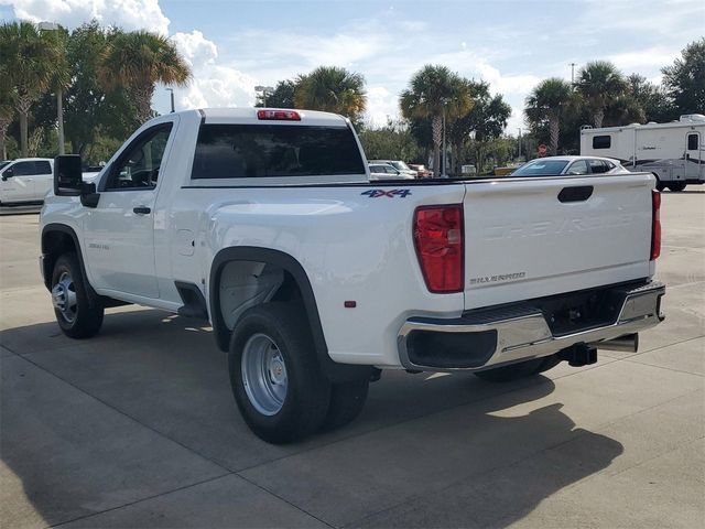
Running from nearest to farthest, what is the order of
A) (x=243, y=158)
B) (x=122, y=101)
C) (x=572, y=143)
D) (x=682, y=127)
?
1. (x=243, y=158)
2. (x=682, y=127)
3. (x=122, y=101)
4. (x=572, y=143)

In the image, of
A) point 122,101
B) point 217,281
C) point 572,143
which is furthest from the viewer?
point 572,143

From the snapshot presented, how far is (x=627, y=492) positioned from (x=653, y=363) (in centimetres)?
280

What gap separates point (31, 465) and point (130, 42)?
29.1 m

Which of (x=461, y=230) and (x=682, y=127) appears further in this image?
(x=682, y=127)

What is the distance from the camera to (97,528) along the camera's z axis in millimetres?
3709

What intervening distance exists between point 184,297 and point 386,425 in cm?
192

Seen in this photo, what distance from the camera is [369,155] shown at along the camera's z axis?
196ft

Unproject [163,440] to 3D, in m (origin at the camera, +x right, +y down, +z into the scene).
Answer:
(-1.20, 1.12, 4.88)

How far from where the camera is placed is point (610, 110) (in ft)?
155

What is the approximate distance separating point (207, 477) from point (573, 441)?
2.24 metres

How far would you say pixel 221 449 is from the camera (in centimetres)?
472

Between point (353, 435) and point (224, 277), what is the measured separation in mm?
1377

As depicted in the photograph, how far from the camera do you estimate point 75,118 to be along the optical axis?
45.4 metres

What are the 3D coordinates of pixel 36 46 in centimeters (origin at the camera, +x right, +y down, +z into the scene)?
(-1273, -877, 3092)

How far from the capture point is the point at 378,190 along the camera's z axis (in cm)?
408

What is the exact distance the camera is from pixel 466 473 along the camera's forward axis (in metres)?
4.29

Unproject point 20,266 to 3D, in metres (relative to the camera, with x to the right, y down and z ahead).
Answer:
(-5.64, 0.03, 13.02)

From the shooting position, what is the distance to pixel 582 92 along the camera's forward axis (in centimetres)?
4606

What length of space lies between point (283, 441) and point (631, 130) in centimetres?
3221

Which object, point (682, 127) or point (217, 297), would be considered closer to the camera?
point (217, 297)

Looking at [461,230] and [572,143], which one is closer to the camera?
[461,230]

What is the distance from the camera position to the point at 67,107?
45.6m
